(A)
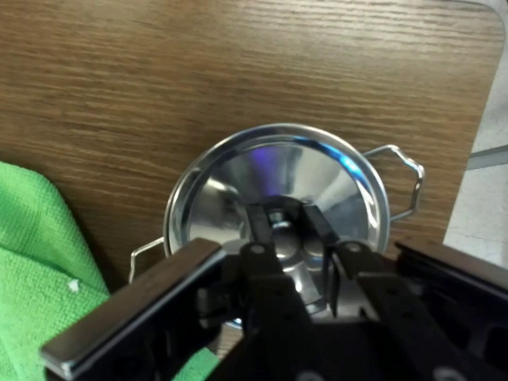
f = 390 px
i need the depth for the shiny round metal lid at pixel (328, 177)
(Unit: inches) 7.4 inches
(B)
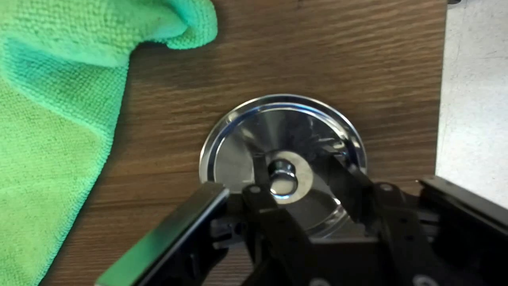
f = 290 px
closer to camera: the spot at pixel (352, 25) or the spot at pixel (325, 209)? the spot at pixel (352, 25)
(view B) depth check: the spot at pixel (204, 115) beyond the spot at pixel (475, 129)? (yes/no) no
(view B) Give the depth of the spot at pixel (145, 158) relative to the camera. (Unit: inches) 7.3 inches
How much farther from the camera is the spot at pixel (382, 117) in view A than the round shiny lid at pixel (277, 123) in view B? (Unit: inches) 1.4 inches
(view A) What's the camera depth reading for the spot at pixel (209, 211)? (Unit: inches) 7.5 inches
